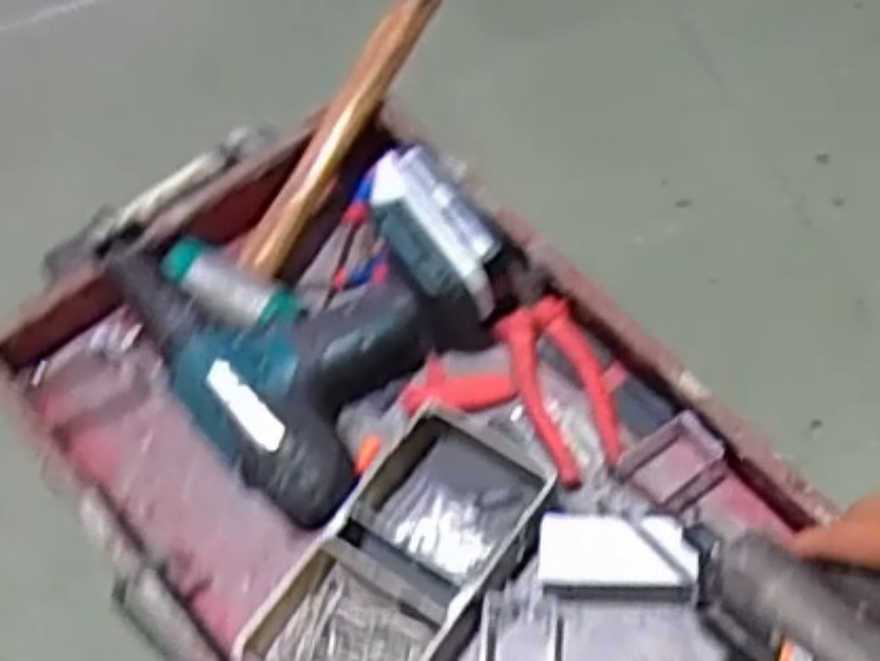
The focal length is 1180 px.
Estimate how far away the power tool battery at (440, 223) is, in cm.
79.9
